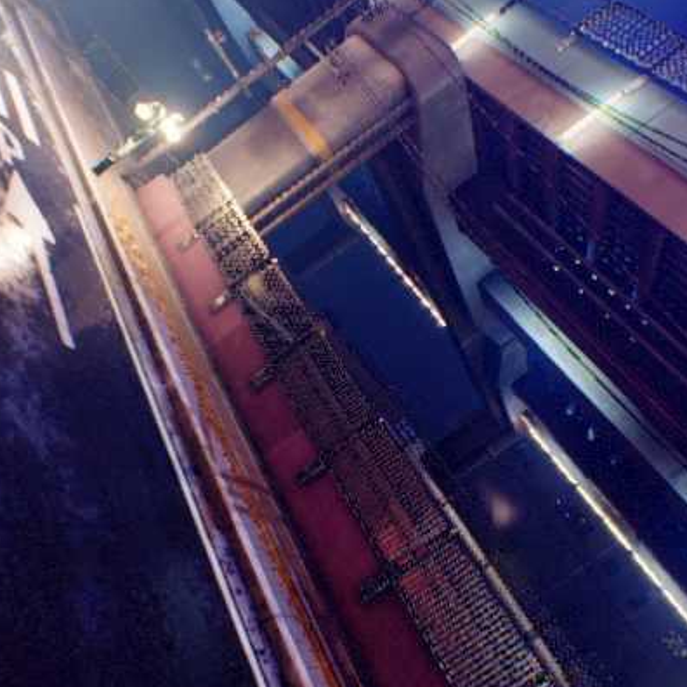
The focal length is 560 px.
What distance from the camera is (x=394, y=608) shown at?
8261 mm

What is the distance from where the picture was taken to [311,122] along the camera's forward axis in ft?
53.9

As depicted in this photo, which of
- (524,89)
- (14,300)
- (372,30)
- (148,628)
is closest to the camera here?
(148,628)

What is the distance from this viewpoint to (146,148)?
22.4 metres

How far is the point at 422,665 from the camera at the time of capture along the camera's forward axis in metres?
7.76

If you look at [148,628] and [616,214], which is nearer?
[148,628]

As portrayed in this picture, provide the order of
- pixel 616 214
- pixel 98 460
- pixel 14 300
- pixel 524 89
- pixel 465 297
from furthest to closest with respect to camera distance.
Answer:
pixel 465 297 → pixel 524 89 → pixel 616 214 → pixel 14 300 → pixel 98 460

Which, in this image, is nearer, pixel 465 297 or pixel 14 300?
pixel 14 300

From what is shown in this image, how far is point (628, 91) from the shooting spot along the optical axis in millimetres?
13497

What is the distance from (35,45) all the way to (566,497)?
1891 inches

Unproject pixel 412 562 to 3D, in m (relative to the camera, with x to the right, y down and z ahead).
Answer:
(1.06, 3.39, 8.29)

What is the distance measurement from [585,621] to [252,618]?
4787cm

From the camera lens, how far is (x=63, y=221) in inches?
405

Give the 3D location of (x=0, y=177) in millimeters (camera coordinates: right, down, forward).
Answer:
(-5390, -2575, 9155)

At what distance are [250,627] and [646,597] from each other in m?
48.2

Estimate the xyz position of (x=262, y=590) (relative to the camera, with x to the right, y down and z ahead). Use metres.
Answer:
(-1.03, 3.21, 7.00)

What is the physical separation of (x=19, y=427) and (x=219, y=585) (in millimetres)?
2909

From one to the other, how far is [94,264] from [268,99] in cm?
3743

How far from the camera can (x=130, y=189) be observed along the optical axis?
51.3 feet

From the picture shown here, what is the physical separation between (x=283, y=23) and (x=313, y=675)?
27887 millimetres

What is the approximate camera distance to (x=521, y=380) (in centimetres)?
3206

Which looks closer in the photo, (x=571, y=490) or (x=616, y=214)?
(x=616, y=214)

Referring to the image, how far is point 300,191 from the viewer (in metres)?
16.3
